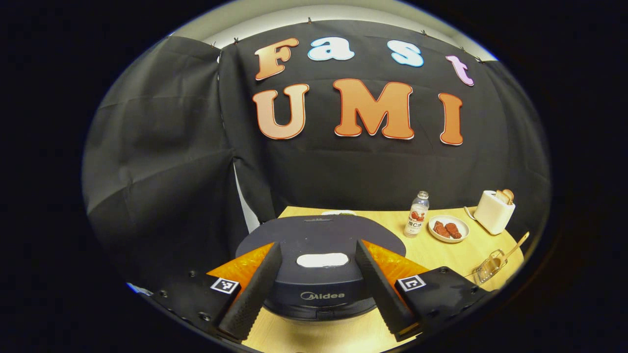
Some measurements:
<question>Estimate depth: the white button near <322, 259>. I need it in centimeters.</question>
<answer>13</answer>
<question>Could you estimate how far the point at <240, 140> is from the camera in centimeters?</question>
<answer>81</answer>
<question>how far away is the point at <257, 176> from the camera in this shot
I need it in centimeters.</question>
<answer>91</answer>
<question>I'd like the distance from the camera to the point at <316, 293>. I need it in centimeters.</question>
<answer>10</answer>
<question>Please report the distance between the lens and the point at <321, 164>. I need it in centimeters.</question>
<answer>72</answer>
